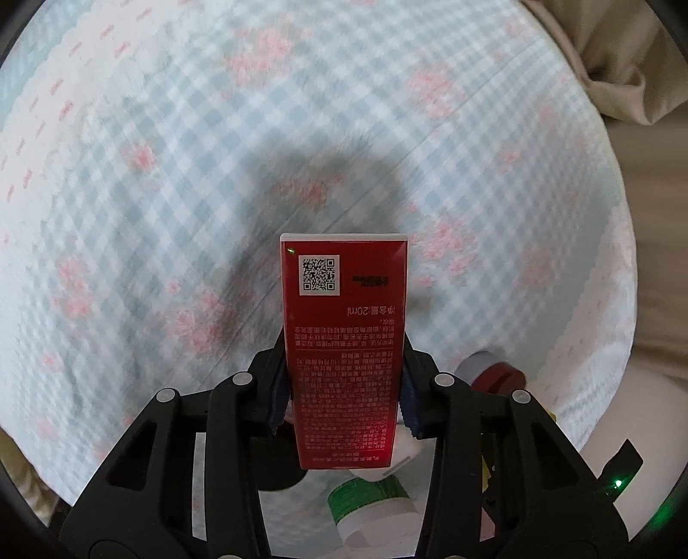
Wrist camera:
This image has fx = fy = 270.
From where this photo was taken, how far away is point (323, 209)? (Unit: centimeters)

14.6

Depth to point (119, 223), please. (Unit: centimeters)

11.2

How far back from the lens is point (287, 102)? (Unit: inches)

5.2

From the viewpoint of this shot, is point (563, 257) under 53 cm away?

yes

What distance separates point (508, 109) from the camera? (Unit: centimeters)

18.2

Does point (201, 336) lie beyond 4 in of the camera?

yes

